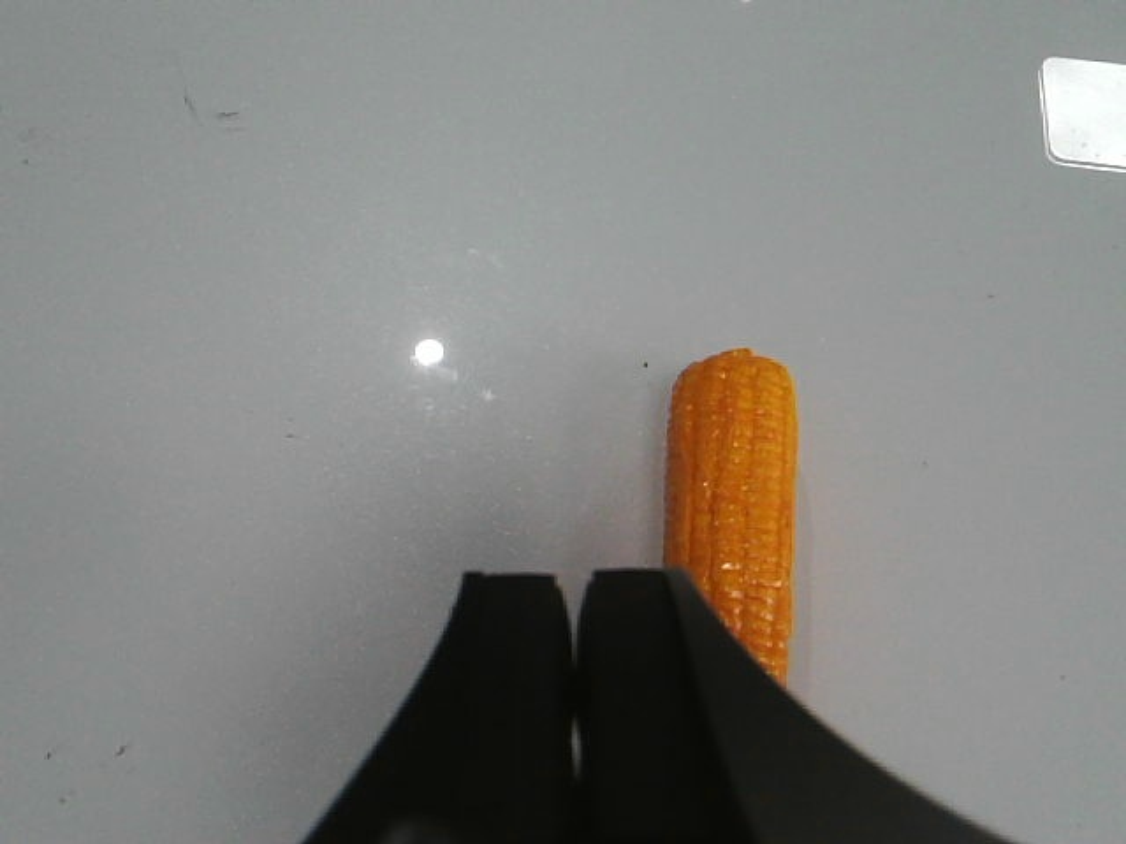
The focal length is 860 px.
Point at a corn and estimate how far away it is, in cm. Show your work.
Position in the image: (732, 414)
Endpoints: (666, 512), (793, 516)
Size in the image = sqrt((793 - 666)**2 + (516 - 512)**2) = 127 px
Physical size ~ 4.0 cm
Distance from the camera = focal length * physical size / size in the image = 860 * 4.0 / 127 = 27.1 cm
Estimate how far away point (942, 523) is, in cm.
31.0
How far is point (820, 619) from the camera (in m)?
0.29
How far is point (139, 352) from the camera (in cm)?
35.0
